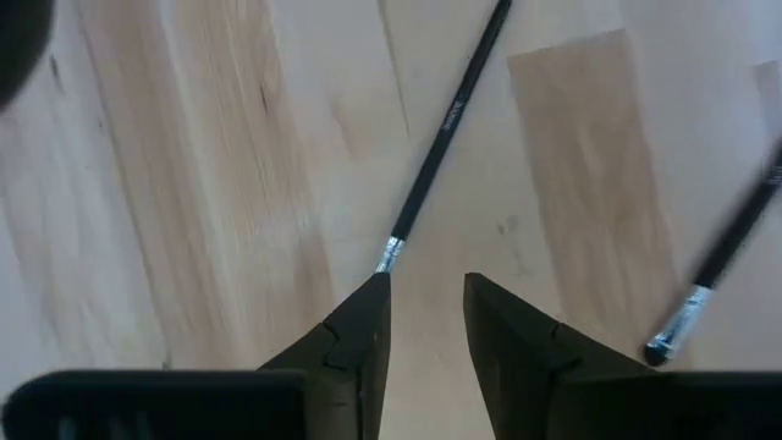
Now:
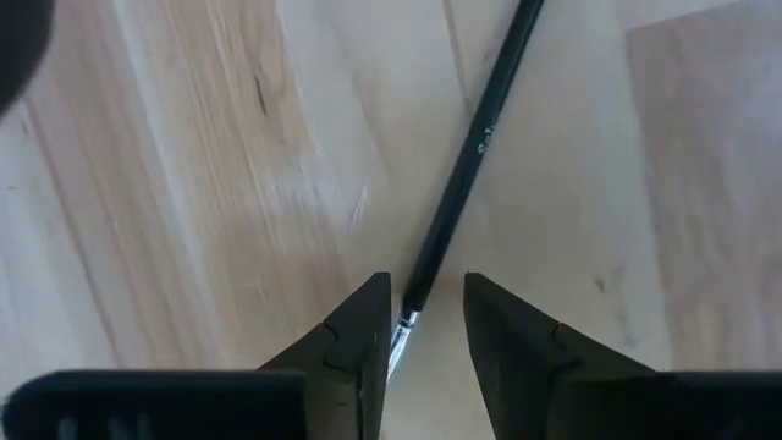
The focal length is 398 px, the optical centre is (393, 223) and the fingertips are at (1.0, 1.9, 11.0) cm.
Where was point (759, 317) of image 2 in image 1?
[613, 248]
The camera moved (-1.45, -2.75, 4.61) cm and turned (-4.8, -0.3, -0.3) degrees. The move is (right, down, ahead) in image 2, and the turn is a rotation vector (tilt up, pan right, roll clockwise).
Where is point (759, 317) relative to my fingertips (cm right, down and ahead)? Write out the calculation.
In image 1: (613, 248)
Lens distortion: small
Corrected for the turn = (613, 248) rotated by (4.8, 0.3, 0.3) degrees = (615, 216)
Disparity in x = 615 - 759 = -144 px
Pixels from centre = 615 - 393 = 222 px
Depth = (focal length × move right - pixels from centre × move ahead) / disparity = (398 × (-1.45) - 222 × 4.61) / (-144) = (-577.1 - 1023.42) / (-144) = -1600.52 / (-144) = 11.1 cm
Right of the camera ≈ 10.4 cm
Down from the camera ≈ 2.6 cm
From the fingertips = (right, down, depth) - fingertips = (10.4, 2.6, 11.1) - (1.0, 1.9, 11.0) = (9.4, 0.7, 0.1) cm
Would the fingertips close on that exact spot? no
